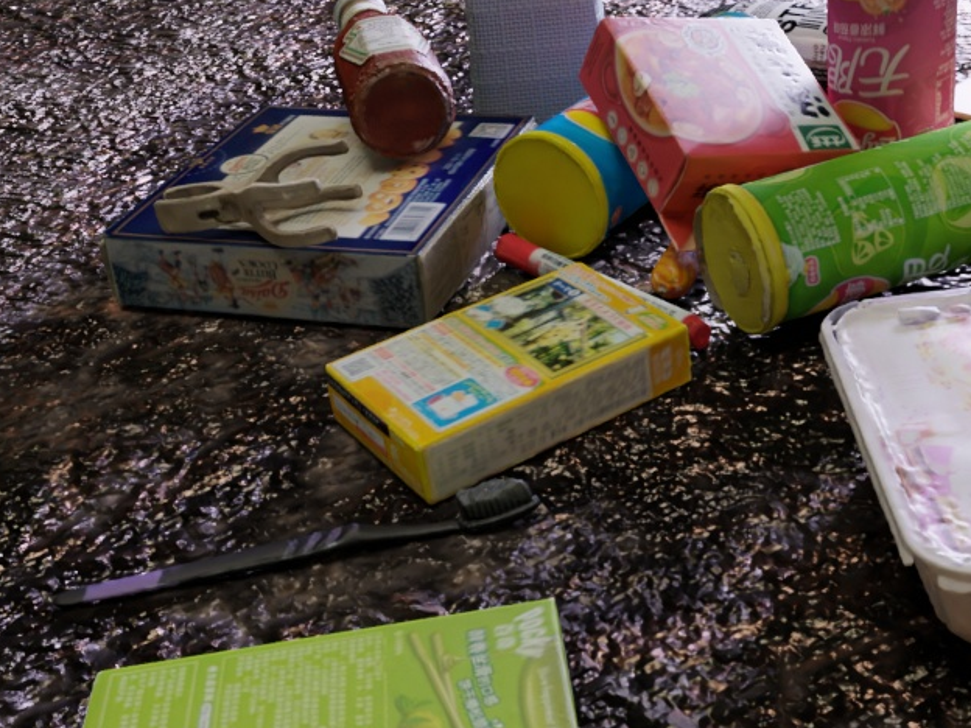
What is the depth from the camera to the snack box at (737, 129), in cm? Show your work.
Opposite edges: (581, 67), (859, 146)
True size across the view ≈ 14.9 cm
Size in the image = √((859 - 581)² + (146 - 67)²) = 289 px
Focal length ≈ 1430 px
Depth = focal length × true size / size in the image = 1430 × 14.9 / 289 = 73.7 cm
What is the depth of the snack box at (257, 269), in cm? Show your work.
Opposite edges: (105, 231), (492, 247)
True size across the view ≈ 21.3 cm
Size in the image = √((492 - 105)² + (247 - 231)²) = 387 px
Depth = focal length × true size / size in the image = 1430 × 21.3 / 387 = 78.7 cm
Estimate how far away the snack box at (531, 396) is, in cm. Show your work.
Opposite edges: (361, 443), (676, 309)
True size across the view ≈ 15.1 cm
Size in the image = √((676 - 361)² + (443 - 309)²) = 342 px
Depth = focal length × true size / size in the image = 1430 × 15.1 / 342 = 63.1 cm
